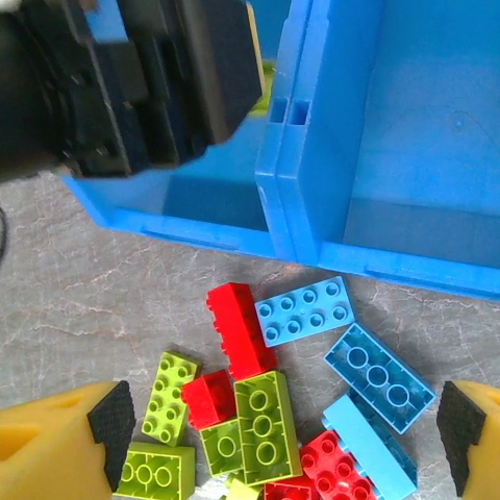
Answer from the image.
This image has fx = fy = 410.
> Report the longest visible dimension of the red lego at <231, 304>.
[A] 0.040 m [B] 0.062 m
B
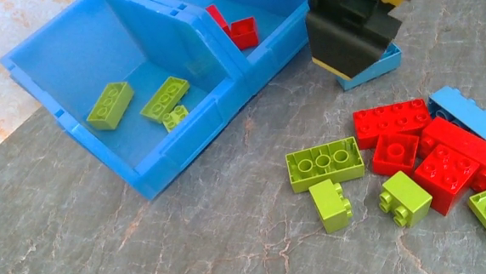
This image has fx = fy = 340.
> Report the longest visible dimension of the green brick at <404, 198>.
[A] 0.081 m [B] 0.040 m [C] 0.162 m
B
